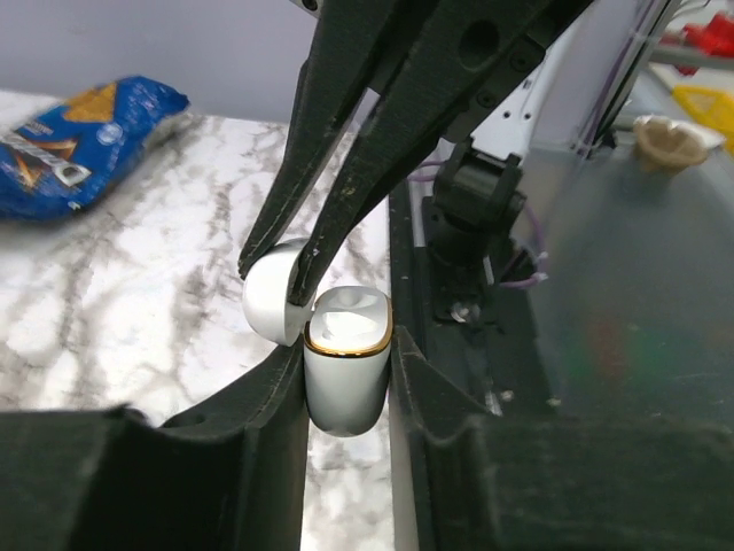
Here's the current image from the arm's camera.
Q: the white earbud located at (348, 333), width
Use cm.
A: 2.0 cm.
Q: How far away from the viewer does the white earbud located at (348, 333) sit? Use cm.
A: 11.0 cm.
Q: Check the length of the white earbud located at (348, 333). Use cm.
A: 4.0 cm.
